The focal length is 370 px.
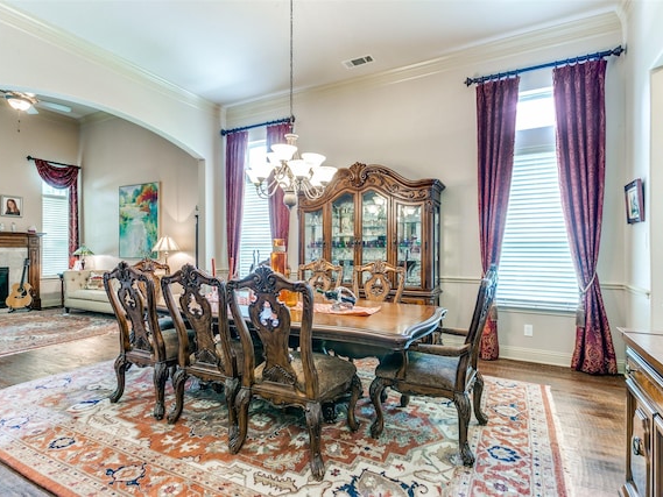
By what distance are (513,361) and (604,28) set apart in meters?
3.38

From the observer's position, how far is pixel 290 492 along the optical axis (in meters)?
1.82

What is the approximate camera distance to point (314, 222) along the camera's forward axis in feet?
15.3

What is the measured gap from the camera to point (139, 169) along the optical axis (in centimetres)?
709

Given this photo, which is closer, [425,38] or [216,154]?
[425,38]

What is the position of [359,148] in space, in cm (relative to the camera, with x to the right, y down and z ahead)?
(36, -130, 488)

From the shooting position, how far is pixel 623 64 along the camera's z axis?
3.58 m

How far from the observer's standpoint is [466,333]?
8.08ft

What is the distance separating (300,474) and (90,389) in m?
2.23

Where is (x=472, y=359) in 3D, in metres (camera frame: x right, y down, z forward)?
(0.89, 0.70, 2.42)

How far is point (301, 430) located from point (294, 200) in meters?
1.69

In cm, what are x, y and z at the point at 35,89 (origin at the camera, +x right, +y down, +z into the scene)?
(-285, -154, 350)

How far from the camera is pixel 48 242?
7.44 metres

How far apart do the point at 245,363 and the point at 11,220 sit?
287 inches

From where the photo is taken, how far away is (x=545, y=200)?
3964 millimetres

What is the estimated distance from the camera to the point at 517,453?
2211 millimetres

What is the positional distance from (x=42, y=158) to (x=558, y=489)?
9.26 m

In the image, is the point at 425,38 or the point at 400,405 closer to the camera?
the point at 400,405

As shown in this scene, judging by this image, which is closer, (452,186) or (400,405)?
(400,405)

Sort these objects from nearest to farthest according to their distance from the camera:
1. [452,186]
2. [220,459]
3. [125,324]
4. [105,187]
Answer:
[220,459] → [125,324] → [452,186] → [105,187]

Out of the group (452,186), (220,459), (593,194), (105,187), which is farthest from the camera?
(105,187)

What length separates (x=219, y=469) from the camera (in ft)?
6.60

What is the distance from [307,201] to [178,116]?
2275mm
